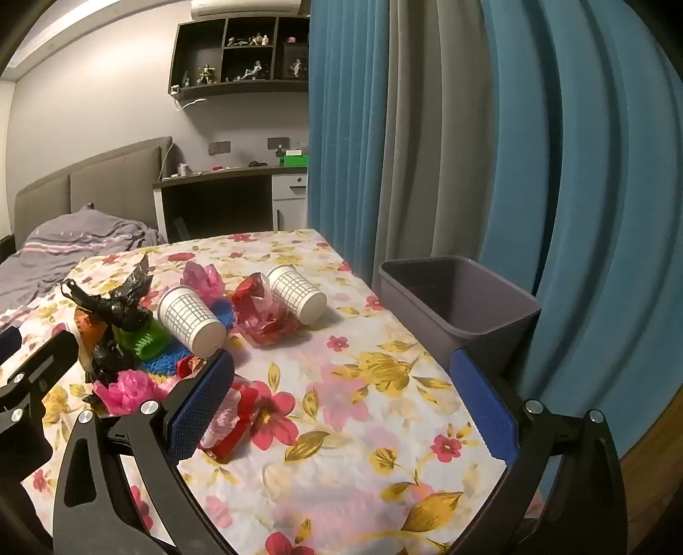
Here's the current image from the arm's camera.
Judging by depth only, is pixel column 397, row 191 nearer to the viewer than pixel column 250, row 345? no
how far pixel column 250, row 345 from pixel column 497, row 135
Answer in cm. approximately 56.2cm
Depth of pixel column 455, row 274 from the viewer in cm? approximately 53.8cm
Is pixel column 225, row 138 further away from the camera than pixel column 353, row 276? yes
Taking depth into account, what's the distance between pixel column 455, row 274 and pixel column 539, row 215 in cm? approximately 23.5cm
